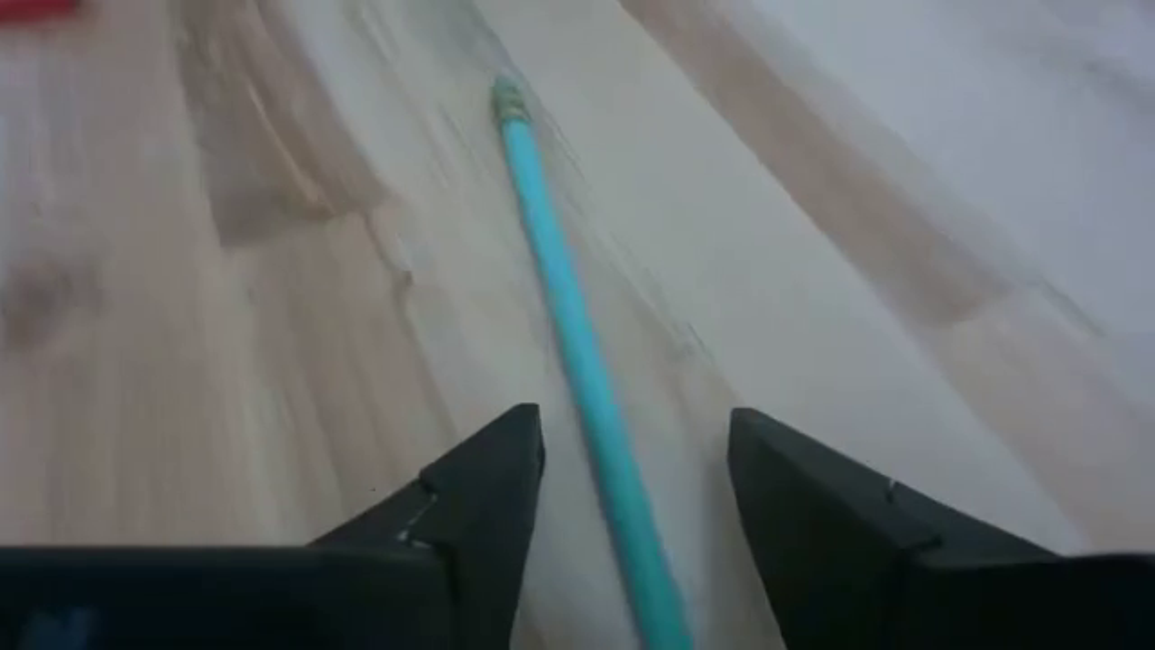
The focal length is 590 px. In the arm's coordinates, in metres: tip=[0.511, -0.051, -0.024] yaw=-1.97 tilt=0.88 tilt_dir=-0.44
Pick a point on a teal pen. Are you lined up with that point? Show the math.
Teal pen: pixel (576, 343)
Where the gripper would land if lowered vertically: (636, 427)
Error right in the image ~ -0.012 m
Error up in the image ~ 0.015 m
Image right, in the arm's axes = (cos(yaw), sin(yaw)) = (cos(-1.97), sin(-1.97)) = (-0.389, -0.921)
Image up, in the arm's axes = (-sin(yaw), cos(yaw)) = (0.921, -0.389)
Move = error right * image right + error up * image up = -0.012 * (-0.389, -0.921) + 0.015 * (0.921, -0.389) = (0.018, 0.005) m
Goal = tip + move = (0.511, -0.051) + (0.018, 0.005) = (0.529, -0.046) m
Distance to move = sqrt(0.018**2 + 0.005**2) = 0.019 m
Lined up (within 0.02 m)? 0.019 < 0.02, so yes
